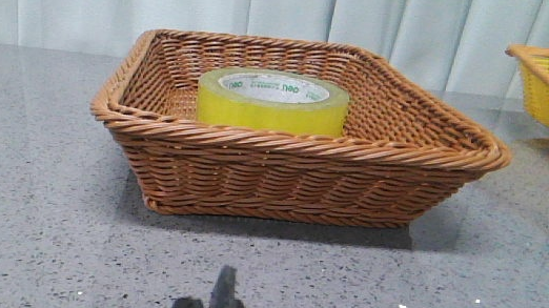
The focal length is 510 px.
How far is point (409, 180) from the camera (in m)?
0.289
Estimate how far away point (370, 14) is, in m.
0.713
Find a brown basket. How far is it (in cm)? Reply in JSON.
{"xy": [296, 183], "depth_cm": 29.5}
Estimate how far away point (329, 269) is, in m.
0.285
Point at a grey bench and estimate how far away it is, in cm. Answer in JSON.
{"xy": [1, 252], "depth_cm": 26.6}
